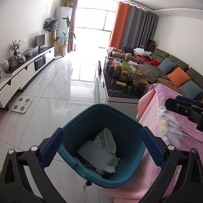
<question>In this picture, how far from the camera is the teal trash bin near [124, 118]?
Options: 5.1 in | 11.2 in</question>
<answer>11.2 in</answer>
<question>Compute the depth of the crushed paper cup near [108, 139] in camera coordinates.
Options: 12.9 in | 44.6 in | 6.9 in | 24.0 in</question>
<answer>12.9 in</answer>
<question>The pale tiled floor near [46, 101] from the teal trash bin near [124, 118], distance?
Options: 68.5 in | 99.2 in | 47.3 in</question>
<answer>47.3 in</answer>
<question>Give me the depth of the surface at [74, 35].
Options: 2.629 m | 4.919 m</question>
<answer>2.629 m</answer>
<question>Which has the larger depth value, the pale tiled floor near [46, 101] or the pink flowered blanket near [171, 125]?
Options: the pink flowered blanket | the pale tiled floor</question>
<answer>the pale tiled floor</answer>
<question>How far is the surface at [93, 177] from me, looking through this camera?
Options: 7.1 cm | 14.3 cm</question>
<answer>14.3 cm</answer>
